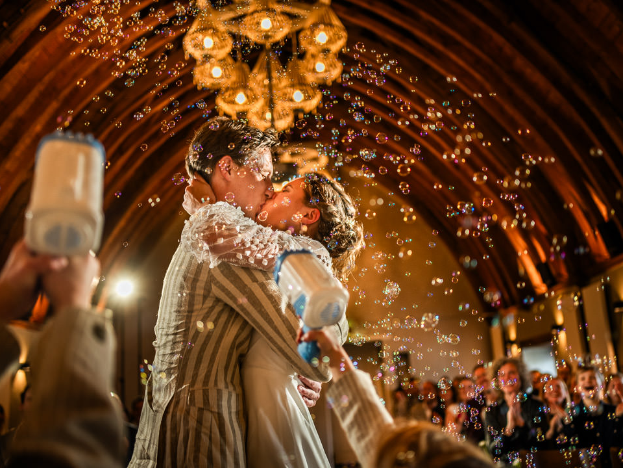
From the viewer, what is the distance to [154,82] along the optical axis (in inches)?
382

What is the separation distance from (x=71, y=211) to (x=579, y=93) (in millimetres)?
8532

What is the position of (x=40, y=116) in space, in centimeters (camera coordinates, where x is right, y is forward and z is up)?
(-353, 807, 153)

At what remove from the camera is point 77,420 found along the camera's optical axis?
2.73 ft

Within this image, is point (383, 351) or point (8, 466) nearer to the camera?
point (8, 466)

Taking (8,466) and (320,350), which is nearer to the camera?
(8,466)

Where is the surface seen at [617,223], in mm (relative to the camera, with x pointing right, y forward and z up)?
(4657, 9284, 163)

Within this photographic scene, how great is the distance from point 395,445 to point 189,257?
45.2 inches

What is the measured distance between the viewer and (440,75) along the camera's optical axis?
11.1 metres

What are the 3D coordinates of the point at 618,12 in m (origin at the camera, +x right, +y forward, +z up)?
(3.47, 6.89, 2.50)

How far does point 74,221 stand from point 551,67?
8.59 meters

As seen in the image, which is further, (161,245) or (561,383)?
(161,245)

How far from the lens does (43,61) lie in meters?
7.82

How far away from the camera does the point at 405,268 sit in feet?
46.6

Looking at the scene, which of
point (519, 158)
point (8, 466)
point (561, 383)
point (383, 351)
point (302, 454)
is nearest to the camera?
point (8, 466)

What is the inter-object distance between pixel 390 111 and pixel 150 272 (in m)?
6.57

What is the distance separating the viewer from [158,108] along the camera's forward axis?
949 cm

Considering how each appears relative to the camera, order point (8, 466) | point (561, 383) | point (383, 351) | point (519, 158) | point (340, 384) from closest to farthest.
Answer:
point (8, 466) < point (340, 384) < point (561, 383) < point (519, 158) < point (383, 351)

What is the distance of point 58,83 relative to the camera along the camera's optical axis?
318 inches

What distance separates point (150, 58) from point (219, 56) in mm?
5076

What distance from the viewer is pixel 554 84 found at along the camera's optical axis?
8.58 m

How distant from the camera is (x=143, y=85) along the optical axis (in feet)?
30.7

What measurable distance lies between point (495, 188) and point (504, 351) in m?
5.00
